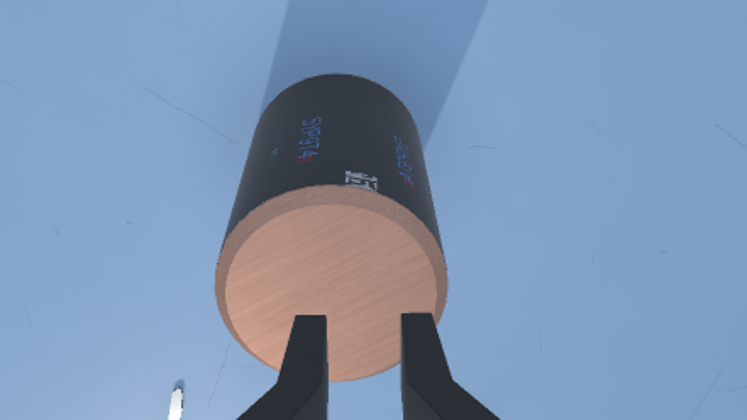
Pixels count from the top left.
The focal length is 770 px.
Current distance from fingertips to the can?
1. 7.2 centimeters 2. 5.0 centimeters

1.

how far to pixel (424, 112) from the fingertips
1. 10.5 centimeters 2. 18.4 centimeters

2.

